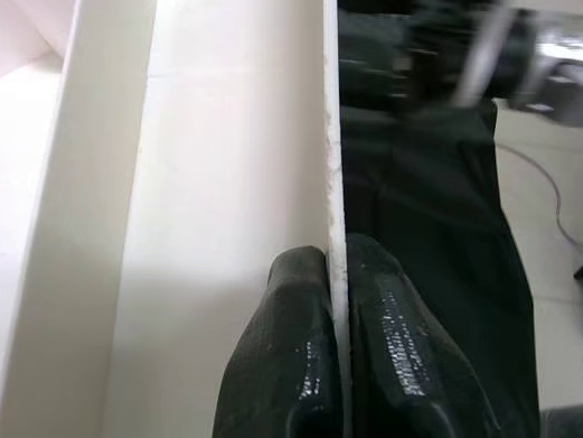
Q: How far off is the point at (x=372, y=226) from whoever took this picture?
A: 31.0 cm
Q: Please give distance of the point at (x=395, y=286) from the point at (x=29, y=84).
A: 22.2 cm
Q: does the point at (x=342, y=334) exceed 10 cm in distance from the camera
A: no
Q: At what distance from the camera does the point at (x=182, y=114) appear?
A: 18.5 cm
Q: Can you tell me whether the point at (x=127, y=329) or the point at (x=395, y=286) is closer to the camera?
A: the point at (x=395, y=286)
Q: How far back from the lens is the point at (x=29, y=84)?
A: 22.2 cm
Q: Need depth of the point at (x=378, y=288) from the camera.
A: 7.0 cm
